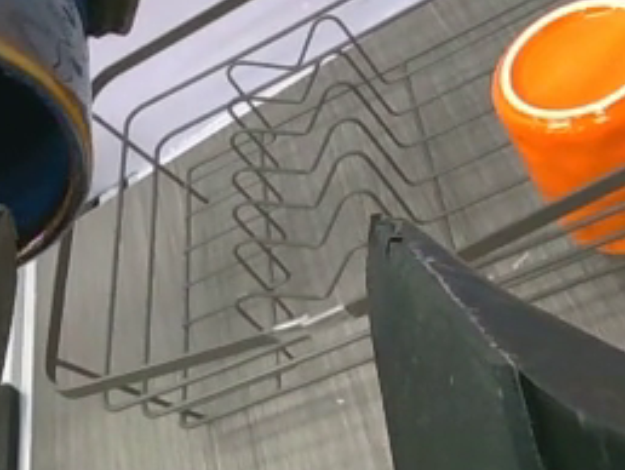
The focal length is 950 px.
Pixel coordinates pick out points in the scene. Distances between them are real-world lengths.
direct distance point 236,379–point 587,367 = 0.482 meters
depth at point 471,122 = 0.581 meters
distance from camera to point 621,442 = 0.065 meters
nearer the camera, point 284,277 or point 476,449 = Point 476,449
camera proximity point 236,379 vs point 514,354 = Point 514,354
